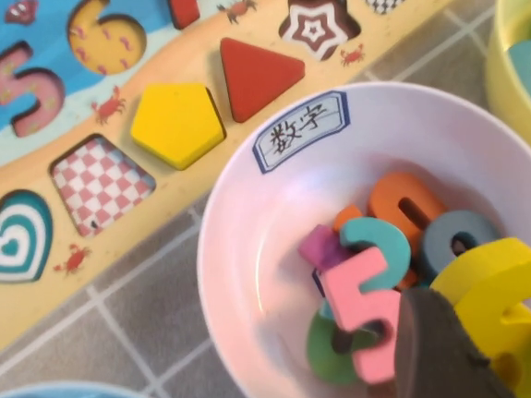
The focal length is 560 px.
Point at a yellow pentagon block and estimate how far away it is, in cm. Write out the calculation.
Pixel: (177, 123)
Edges: (148, 85), (202, 155)
Apparent size = √((202 − 148)² + (155 − 85)²) = 88 px
Real size ≈ 3.6 cm
Distance = focal length × real size / apparent size = 560 × 3.6 / 88 = 22.9 cm
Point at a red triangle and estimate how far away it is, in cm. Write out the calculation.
Pixel: (257, 75)
Edges: (225, 81), (304, 66)
Apparent size = √((304 − 225)² + (81 − 66)²) = 80 px
Real size ≈ 3.4 cm
Distance = focal length × real size / apparent size = 560 × 3.4 / 80 = 23.8 cm
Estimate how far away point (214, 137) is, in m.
0.226
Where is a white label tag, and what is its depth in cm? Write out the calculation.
Pixel: (303, 130)
Edges: (254, 156), (347, 101)
Apparent size = √((347 − 254)² + (156 − 101)²) = 108 px
Real size ≈ 3.8 cm
Distance = focal length × real size / apparent size = 560 × 3.8 / 108 = 19.7 cm
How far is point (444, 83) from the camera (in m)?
0.243
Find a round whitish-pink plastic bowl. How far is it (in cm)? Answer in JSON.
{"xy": [259, 255], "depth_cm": 22.0}
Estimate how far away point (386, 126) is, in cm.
21.1
